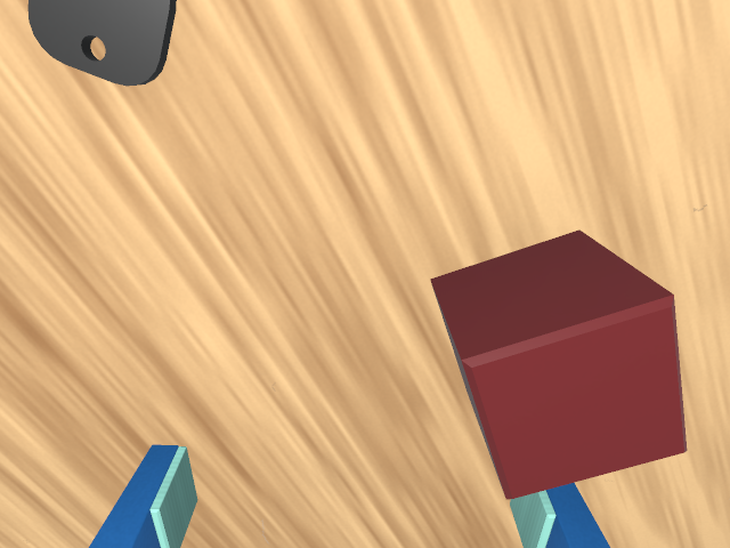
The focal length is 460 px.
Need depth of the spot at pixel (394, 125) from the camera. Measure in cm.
It's about 9 centimeters away.

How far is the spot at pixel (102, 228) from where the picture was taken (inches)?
The depth is 4 inches.

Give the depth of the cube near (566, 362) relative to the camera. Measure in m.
About 0.07 meters.

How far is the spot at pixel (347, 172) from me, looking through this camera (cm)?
9 centimeters, roughly.

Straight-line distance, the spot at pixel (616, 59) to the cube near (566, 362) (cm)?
They're about 6 centimeters apart.

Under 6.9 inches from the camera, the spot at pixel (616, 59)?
Yes.

